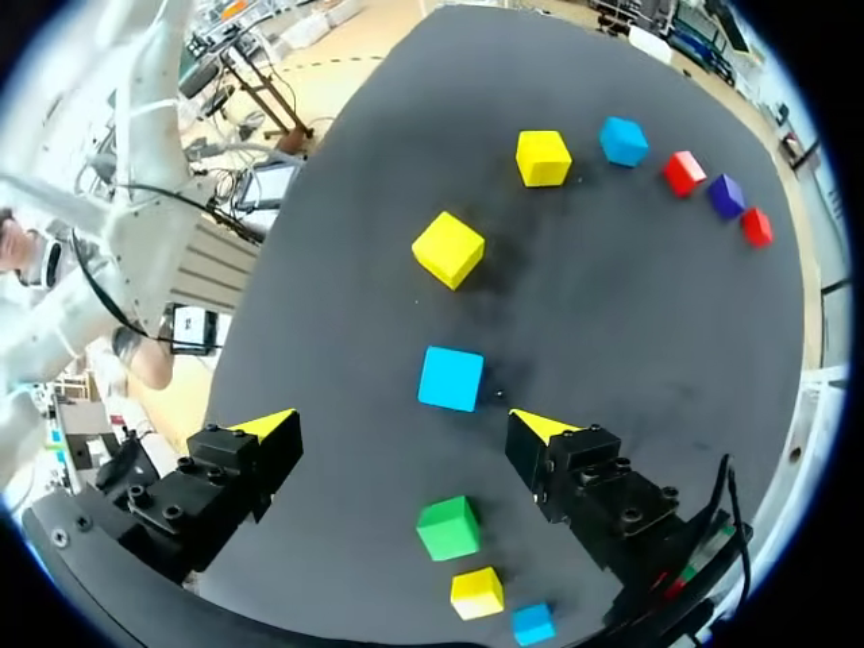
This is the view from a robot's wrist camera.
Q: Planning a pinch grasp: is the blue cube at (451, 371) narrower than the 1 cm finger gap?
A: No.
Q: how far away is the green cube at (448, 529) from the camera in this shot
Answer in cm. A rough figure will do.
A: 13 cm.
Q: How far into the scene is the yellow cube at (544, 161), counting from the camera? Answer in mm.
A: 152 mm.
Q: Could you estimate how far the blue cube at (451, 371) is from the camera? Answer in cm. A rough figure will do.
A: 14 cm.
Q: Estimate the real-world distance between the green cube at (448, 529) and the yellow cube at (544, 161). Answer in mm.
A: 233 mm.
